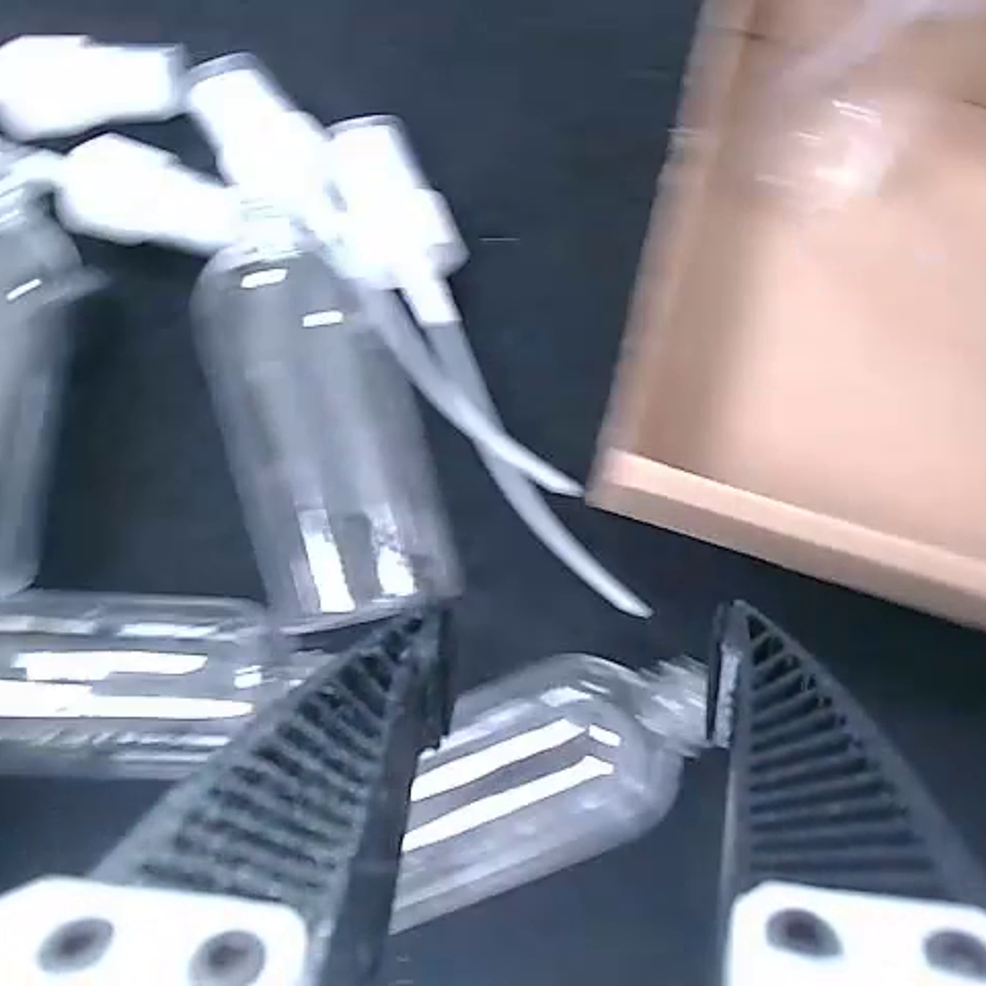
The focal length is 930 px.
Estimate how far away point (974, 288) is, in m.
0.250
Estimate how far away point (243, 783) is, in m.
0.096
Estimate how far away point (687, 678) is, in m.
0.236
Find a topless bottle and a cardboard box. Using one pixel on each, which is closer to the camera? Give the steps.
Topless bottle: pixel (510, 781), depth ≈ 23.0 cm
Cardboard box: pixel (822, 545), depth ≈ 18.5 cm
Depths: 18.5 < 23.0
Answer: cardboard box
